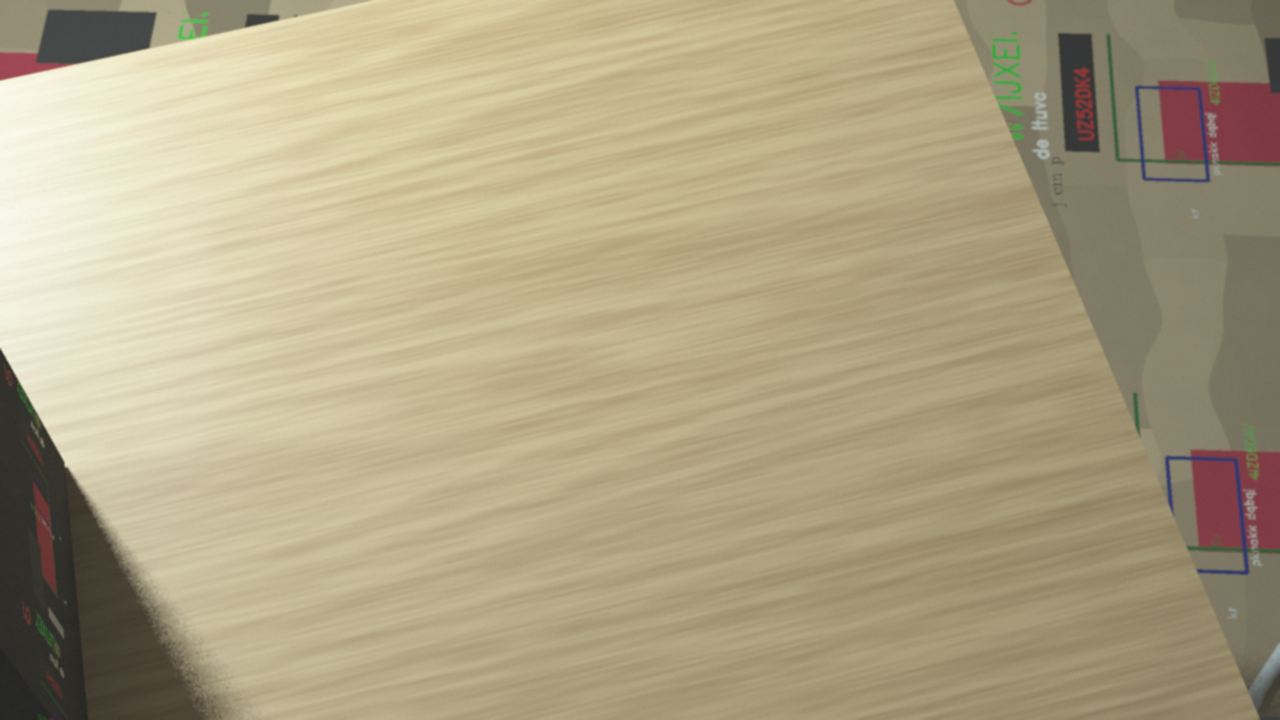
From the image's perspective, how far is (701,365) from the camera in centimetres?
50.9

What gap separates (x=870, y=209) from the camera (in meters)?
0.53

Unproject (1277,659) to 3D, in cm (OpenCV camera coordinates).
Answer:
(28.6, 13.4, 96.5)

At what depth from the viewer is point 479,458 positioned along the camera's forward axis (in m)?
0.50

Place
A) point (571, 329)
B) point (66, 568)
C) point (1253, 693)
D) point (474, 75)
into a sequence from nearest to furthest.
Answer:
point (66, 568) → point (571, 329) → point (474, 75) → point (1253, 693)

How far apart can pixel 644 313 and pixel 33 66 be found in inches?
28.91

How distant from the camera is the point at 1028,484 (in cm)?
49.1

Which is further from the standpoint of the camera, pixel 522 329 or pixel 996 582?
pixel 522 329

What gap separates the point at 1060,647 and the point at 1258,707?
52.6 centimetres

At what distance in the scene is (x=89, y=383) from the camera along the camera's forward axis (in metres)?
0.51

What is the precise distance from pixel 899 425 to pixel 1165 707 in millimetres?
87

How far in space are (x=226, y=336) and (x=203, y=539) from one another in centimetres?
5.3

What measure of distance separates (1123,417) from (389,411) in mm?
171

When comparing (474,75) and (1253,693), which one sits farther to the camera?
(1253,693)

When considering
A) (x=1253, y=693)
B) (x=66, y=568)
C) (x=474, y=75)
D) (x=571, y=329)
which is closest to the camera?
(x=66, y=568)

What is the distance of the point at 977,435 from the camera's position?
19.60 inches

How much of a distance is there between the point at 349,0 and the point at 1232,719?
2.672 feet

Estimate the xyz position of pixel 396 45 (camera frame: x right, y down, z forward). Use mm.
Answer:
(-63, -82, 558)

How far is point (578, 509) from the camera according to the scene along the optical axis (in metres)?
0.49

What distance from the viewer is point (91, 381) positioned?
0.51 metres

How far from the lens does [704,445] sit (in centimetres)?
49.8

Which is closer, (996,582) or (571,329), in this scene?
(996,582)

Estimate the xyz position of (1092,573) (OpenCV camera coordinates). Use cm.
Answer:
(10.1, 4.8, 48.0)
